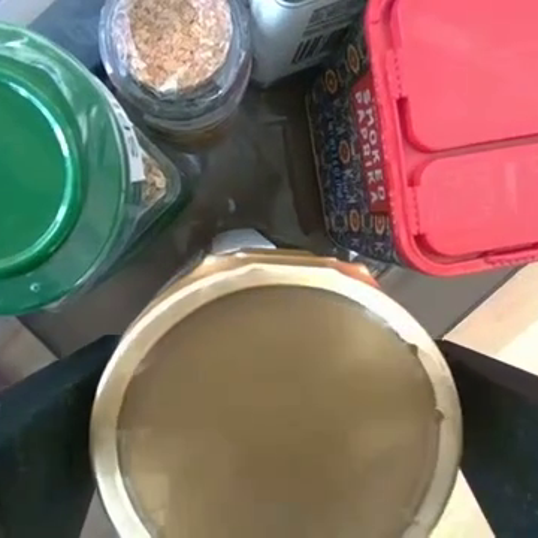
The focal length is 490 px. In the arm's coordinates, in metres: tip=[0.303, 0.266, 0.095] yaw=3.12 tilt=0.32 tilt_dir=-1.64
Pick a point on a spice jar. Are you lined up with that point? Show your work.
Spice jar: at (174, 42)
Going straight down, the gripper lands at: (277, 357)
Error right in the image ≈ -0.024 m
Error up in the image ≈ 0.073 m
Image right, in the arm's axes = (cos(yaw), sin(yaw)) = (cos(3.12), sin(3.12)) = (-1.000, 0.022)
Image up, in the arm's axes = (-sin(yaw), cos(yaw)) = (-0.022, -1.000)
Move = error right × image right + error up × image up = -0.024 × (-1.000, 0.022) + 0.073 × (-0.022, -1.000) = (0.022, -0.074) m
Target = tip + move = (0.303, 0.266) + (0.022, -0.074) = (0.325, 0.192) m
Length of the move = √(0.022² + (-0.074)²) = 0.077 m
Lined up (within 0.02 m)? 0.077 ≥ 0.02, so no
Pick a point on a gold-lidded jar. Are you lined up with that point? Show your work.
Gold-lidded jar: at (277, 410)
Going straight down, the gripper lands at: (277, 357)
Error right in the image ≈ -0.003 m
Error up in the image ≈ -0.002 m
Image right, in the arm's axes = (cos(yaw), sin(yaw)) = (cos(3.12), sin(3.12)) = (-1.000, 0.022)
Image up, in the arm's axes = (-sin(yaw), cos(yaw)) = (-0.022, -1.000)
Move = error right × image right + error up × image up = -0.003 × (-1.000, 0.022) + (-0.002) × (-0.022, -1.000) = (0.003, 0.002) m
Target = tip + move = (0.303, 0.266) + (0.003, 0.002) = (0.306, 0.268) m
Length of the move = √(0.003² + 0.002²) = 0.004 m
Lined up (within 0.02 m)? 0.004 < 0.02, so yes
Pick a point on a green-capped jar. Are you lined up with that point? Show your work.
Green-capped jar: at (5, 186)
Going straight down, the gripper lands at: (277, 357)
Error right in the image ≈ -0.045 m
Error up in the image ≈ 0.034 m
Image right, in the arm's axes = (cos(yaw), sin(yaw)) = (cos(3.12), sin(3.12)) = (-1.000, 0.022)
Image up, in the arm's axes = (-sin(yaw), cos(yaw)) = (-0.022, -1.000)
Move = error right × image right + error up × image up = -0.045 × (-1.000, 0.022) + 0.034 × (-0.022, -1.000) = (0.044, -0.035) m
Target = tip + move = (0.303, 0.266) + (0.044, -0.035) = (0.347, 0.231) m
Length of the move = √(0.044² + (-0.035)²) = 0.056 m
Lined up (within 0.02 m)? 0.056 ≥ 0.02, so no
